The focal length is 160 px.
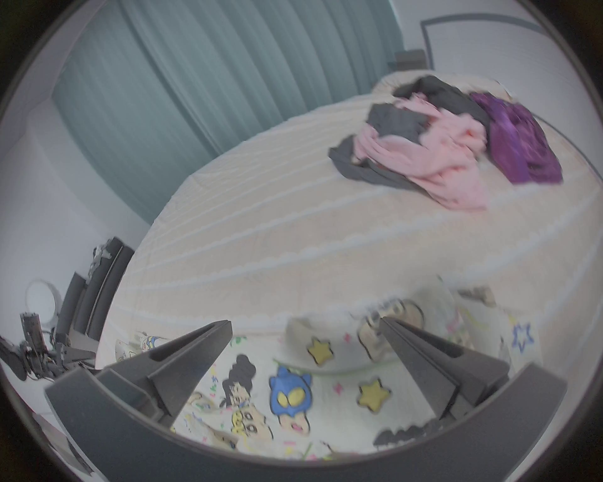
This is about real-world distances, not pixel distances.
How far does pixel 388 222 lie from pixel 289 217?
14.7 cm

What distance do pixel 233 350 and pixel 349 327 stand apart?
128 millimetres

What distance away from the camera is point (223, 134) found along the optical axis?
3.693 feet

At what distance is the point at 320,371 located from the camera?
11.1cm

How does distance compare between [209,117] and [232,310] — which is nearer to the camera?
[232,310]

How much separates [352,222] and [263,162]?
16.38 inches

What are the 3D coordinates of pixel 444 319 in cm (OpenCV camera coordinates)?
(10.2, 5.6, 8.6)

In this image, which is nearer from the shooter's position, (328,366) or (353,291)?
(328,366)

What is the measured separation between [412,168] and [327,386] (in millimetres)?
253

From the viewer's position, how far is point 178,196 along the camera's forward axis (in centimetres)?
82.1

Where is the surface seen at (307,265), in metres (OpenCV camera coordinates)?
(0.008, 0.029, 0.191)

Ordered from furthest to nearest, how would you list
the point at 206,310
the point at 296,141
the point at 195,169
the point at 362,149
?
the point at 195,169 > the point at 296,141 > the point at 362,149 > the point at 206,310

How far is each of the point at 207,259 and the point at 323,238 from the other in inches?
8.87

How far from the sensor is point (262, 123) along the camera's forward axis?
110.0cm

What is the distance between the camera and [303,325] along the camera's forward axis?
145 mm

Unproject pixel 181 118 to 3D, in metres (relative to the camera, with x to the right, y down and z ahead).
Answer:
(-1.000, -1.017, 0.954)

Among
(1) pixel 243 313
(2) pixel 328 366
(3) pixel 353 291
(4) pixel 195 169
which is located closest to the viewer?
(2) pixel 328 366

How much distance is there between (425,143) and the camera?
0.161 m

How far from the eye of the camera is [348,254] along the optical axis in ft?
0.586

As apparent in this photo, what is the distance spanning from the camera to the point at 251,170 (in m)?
0.492

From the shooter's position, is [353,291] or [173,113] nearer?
[353,291]

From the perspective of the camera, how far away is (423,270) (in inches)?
5.28

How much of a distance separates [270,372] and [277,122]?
145.0 cm
